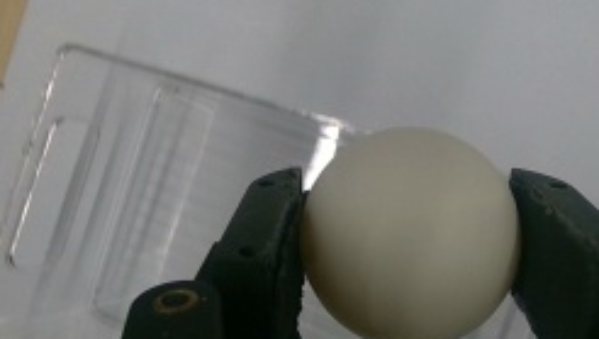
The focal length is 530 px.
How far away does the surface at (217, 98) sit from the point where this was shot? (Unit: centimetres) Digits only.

32.9

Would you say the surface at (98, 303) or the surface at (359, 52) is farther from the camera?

surface at (98, 303)

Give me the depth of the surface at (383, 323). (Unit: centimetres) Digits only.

7.8

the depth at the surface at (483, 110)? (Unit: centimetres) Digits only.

27.0

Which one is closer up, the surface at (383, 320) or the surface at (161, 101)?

surface at (383, 320)

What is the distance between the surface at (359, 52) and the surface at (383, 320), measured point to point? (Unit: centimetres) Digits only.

23.8

